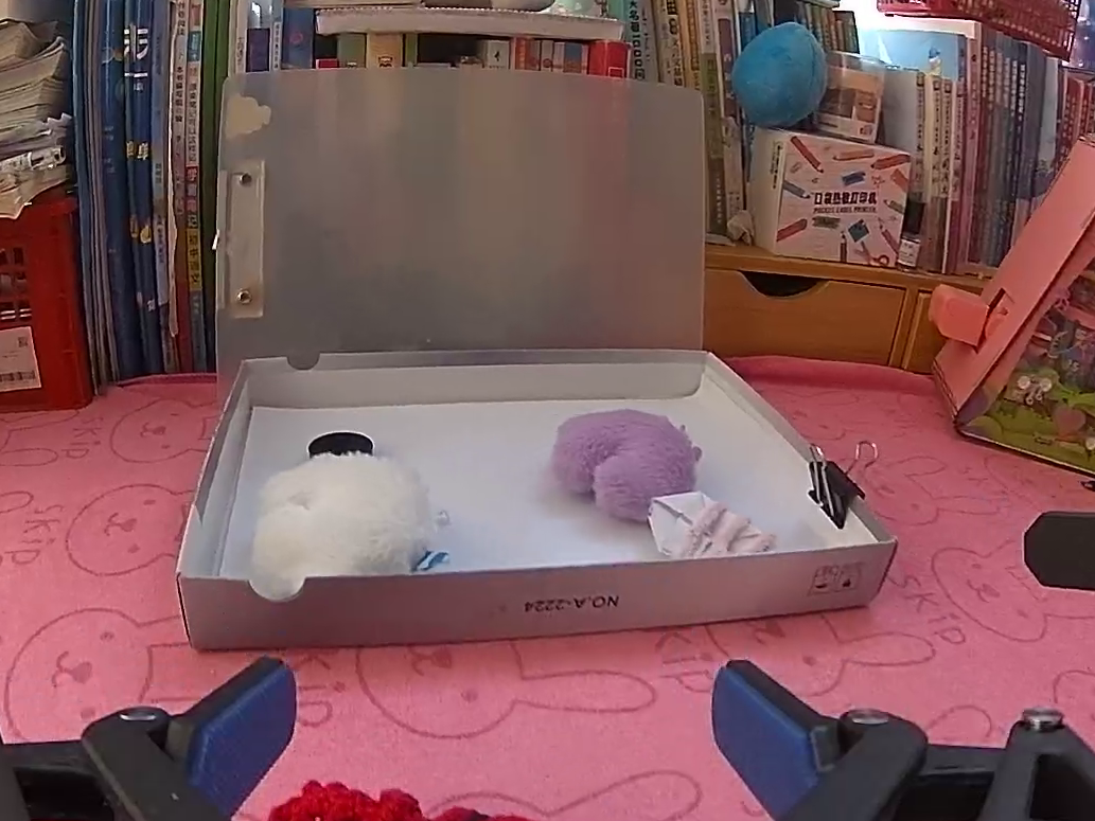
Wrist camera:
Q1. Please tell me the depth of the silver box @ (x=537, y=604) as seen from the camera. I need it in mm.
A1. Somewhere near 295 mm.

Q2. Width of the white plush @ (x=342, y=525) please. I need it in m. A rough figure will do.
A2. I'd estimate 0.07 m.

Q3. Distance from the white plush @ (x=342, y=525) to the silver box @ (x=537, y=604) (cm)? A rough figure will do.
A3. approx 8 cm

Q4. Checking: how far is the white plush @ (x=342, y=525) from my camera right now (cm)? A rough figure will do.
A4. 30 cm.

